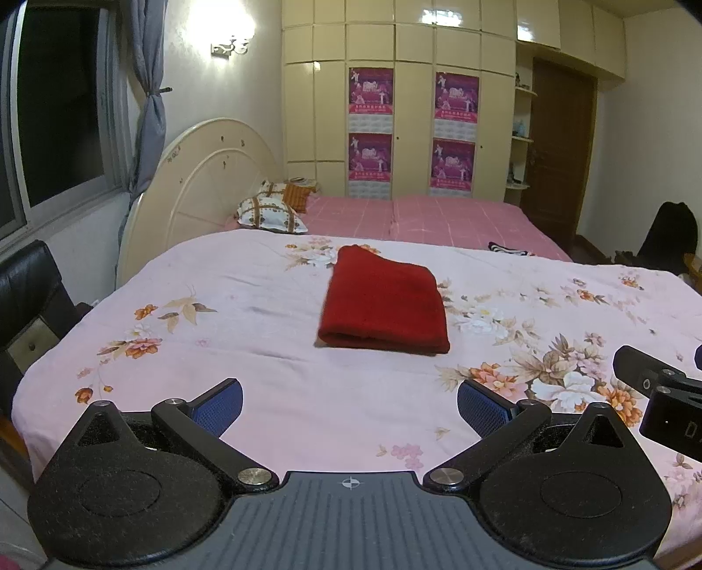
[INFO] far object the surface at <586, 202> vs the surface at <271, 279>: The surface at <586, 202>
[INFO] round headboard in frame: True
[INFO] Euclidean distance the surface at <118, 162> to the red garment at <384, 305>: 1.31 m
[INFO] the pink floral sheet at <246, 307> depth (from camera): 0.64 m
